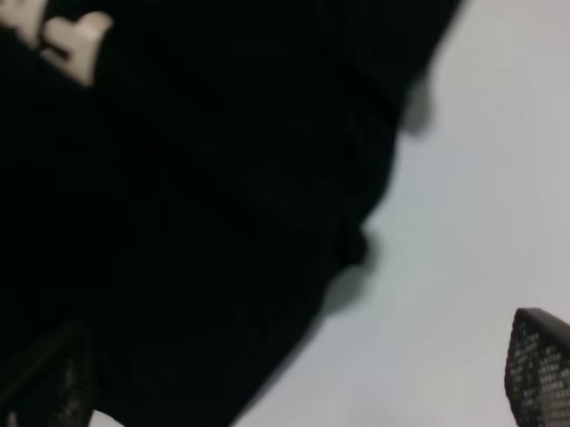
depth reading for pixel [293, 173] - 31.5 centimetres
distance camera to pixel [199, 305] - 32.0 centimetres
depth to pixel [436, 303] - 32.2 centimetres
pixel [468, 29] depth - 33.0 centimetres
